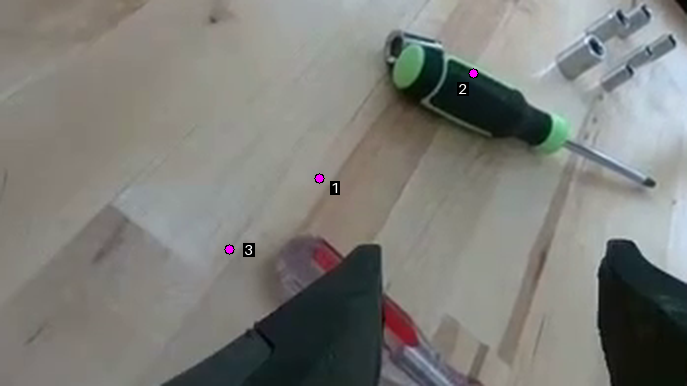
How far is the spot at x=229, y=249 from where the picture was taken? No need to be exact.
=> The spot at x=229, y=249 sits 242 millimeters from the camera.
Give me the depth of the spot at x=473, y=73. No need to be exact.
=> The distance from the camera to the spot at x=473, y=73 is 311 millimeters.
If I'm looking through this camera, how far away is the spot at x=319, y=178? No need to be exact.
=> From where the picture was taken, the spot at x=319, y=178 is about 275 millimeters away.
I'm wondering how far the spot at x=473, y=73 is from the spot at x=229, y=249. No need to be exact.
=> The actual distance between the spot at x=229, y=249 and the spot at x=473, y=73 is close to 149 millimeters.
